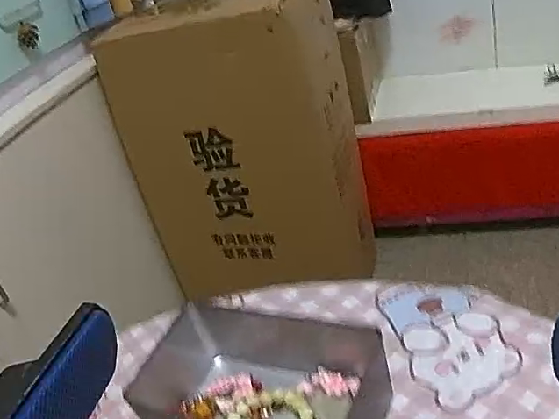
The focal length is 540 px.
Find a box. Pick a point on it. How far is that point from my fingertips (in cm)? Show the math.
Where the fingertips would meet: pixel (336, 307), depth ~ 12.9 cm
Box: pixel (360, 39), depth ~ 139.9 cm
Forward = object depth - fingertip depth = 139.9 - 12.9 = 127.0 cm
Right of the fingertips ~ 7.4 cm
Down from the fingertips ~ -34.9 cm
Total distance = sqrt(forward**2 + right**2 + down**2) = sqrt(127.0**2 + 7.4**2 + (-34.9)**2) = 131.9 cm
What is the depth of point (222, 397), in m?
0.357
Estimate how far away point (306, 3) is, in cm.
104.1
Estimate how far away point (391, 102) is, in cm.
152.2
